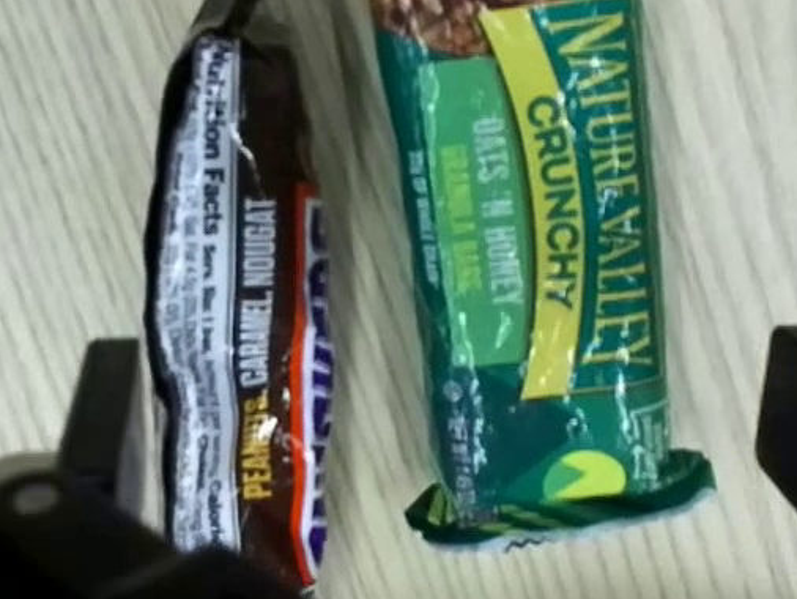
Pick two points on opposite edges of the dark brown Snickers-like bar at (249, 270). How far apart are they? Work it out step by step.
True size ≈ 3.3 cm
Edges: (146, 275), (329, 267)
Apparent size = √((329 - 146)² + (275 - 267)²) = 183 px
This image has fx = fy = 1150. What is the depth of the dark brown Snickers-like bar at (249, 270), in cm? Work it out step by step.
Depth = focal length × true size / apparent size = 1150 × 3.3 / 183 = 20.7 cm
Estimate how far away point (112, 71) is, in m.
0.22
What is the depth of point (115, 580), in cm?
9.7
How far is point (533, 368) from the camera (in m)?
0.20
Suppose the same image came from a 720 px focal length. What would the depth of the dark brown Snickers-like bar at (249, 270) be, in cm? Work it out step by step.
Depth = focal length × true size / apparent size = 720 × 3.3 / 183 = 13.0 cm
